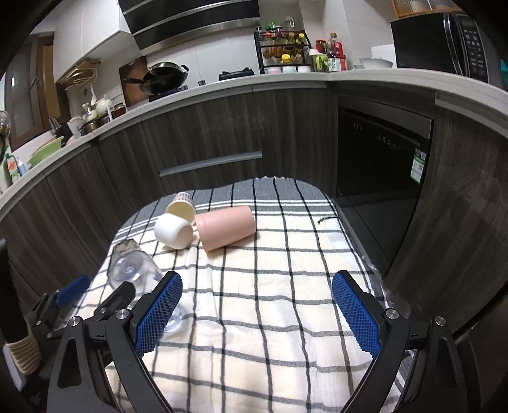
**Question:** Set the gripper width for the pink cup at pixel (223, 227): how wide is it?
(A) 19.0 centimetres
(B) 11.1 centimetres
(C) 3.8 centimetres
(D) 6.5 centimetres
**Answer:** (D)

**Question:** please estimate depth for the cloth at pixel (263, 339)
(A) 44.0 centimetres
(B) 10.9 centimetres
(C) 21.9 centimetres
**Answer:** (C)

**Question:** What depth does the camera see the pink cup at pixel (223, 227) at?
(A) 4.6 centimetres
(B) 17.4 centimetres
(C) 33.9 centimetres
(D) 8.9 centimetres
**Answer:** (C)

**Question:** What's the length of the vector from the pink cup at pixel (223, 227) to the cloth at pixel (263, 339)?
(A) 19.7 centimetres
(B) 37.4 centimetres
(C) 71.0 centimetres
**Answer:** (A)

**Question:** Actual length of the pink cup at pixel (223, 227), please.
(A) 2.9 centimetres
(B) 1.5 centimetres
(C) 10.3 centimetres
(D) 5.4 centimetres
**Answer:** (C)

